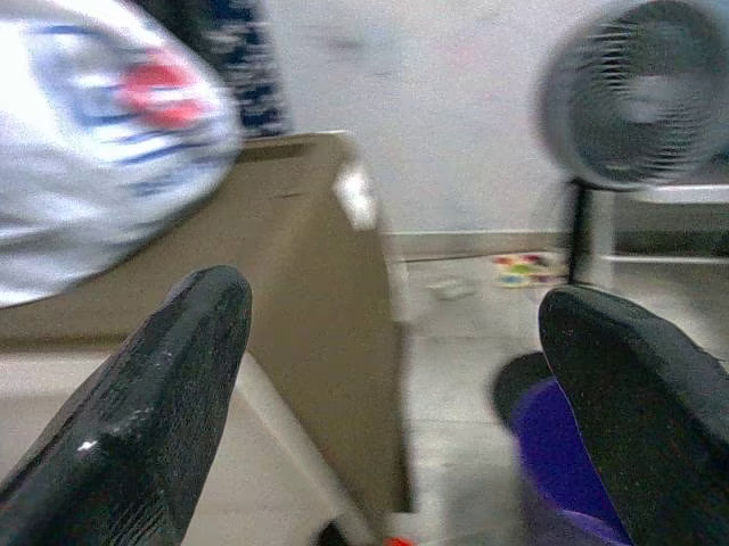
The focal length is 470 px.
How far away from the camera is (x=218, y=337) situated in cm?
8.0

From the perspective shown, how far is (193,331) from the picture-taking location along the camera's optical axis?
7.0cm

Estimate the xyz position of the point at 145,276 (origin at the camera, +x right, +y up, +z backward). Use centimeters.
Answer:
(-14.1, -0.1, -29.4)

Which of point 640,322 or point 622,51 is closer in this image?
point 640,322

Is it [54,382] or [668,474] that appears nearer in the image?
[668,474]

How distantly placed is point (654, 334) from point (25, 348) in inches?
9.83

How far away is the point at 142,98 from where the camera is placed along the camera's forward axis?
0.326 metres

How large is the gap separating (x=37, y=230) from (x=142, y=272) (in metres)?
0.062

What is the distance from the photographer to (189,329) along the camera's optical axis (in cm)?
7.0

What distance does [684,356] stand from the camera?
2.59 inches

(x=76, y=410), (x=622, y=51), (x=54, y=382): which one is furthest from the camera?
(x=622, y=51)

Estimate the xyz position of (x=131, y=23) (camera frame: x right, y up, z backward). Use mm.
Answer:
(-159, 171, -311)

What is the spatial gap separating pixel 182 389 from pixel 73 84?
304 mm

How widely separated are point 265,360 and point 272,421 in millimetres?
32

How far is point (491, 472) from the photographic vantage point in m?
0.926

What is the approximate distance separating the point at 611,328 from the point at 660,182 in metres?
0.727

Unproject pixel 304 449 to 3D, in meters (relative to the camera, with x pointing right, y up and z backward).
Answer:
(-0.032, -0.092, -0.243)

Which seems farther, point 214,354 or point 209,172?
point 209,172

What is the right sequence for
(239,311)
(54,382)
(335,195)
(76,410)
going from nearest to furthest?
1. (76,410)
2. (239,311)
3. (54,382)
4. (335,195)

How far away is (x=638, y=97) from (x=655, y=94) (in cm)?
2.2

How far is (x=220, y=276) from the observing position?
8.8 cm

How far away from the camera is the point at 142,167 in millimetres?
317

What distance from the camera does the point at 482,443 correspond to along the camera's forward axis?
981 millimetres
